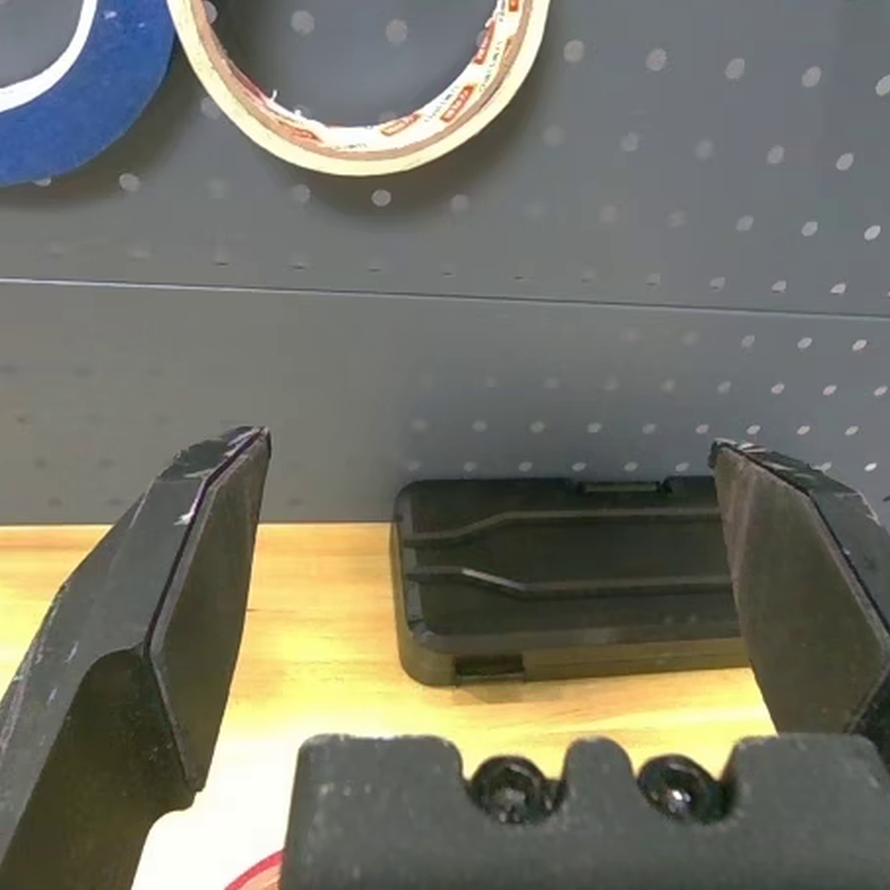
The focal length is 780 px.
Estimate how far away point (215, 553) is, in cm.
9.6
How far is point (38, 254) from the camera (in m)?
0.24
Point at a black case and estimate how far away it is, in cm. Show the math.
Pixel: (578, 572)
Endpoints: (562, 481), (572, 679)
Span in pixels = √((572 − 562)² + (679 − 481)²) = 198 px
Real span ≈ 8.1 cm
Depth = focal length × real span / span in pixels = 780 × 8.1 / 198 = 31.9 cm
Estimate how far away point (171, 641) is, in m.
0.08
